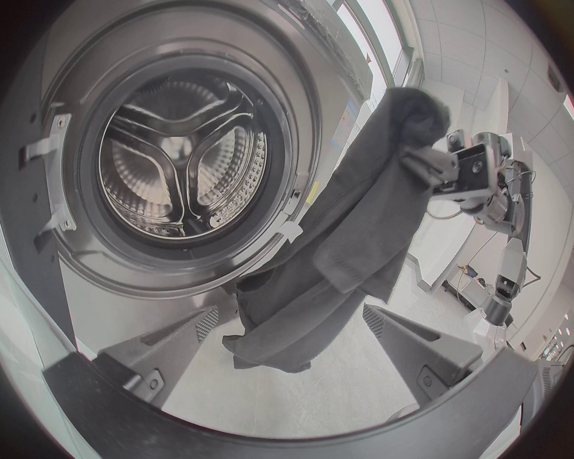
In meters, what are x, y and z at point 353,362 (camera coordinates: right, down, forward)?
(0.261, 0.525, 0.465)

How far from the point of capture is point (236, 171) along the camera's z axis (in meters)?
0.526

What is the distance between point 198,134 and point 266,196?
0.282 meters

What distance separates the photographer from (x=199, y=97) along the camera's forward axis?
0.986 feet

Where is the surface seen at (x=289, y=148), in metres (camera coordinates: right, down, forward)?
(0.005, -0.143, 0.252)

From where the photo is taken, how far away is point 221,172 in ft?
1.652

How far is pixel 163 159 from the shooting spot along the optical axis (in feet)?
1.072

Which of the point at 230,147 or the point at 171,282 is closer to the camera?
the point at 171,282

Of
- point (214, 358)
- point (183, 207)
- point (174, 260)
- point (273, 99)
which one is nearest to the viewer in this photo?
point (273, 99)

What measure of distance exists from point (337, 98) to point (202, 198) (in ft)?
1.622

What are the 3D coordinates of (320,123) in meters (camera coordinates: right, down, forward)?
(0.065, -0.202, 0.257)

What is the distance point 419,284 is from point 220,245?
78.84 inches

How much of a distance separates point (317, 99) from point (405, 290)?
158.9 centimetres

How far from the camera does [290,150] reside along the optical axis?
0.841 feet

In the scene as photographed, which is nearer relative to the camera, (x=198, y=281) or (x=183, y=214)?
(x=198, y=281)

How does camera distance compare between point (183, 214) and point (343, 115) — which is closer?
point (343, 115)

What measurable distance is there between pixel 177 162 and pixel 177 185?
7.2cm

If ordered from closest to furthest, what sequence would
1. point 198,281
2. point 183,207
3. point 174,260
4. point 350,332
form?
point 174,260, point 198,281, point 183,207, point 350,332

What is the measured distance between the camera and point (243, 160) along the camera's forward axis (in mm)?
510

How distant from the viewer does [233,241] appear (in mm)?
308

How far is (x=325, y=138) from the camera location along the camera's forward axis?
0.289 meters

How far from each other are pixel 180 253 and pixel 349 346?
27.68 inches

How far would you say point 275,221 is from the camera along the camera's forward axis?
347 millimetres
